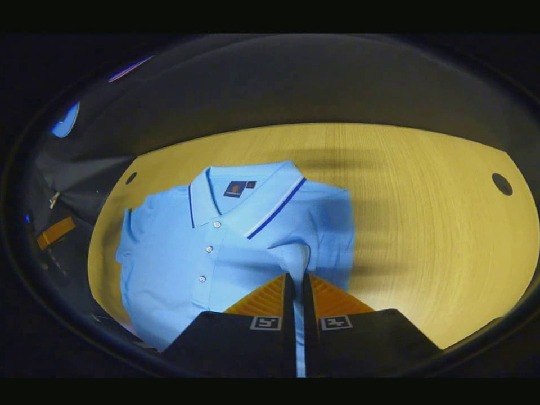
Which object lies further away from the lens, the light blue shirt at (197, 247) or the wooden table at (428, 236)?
Probably the light blue shirt.
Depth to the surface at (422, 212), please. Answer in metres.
Close to 0.148 metres.
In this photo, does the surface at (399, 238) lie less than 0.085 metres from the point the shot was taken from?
No.
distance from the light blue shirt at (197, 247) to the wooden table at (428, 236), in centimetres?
Straight line: 28.2 centimetres.
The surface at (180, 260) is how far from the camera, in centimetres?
22.1 centimetres.
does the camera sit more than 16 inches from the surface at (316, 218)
No.
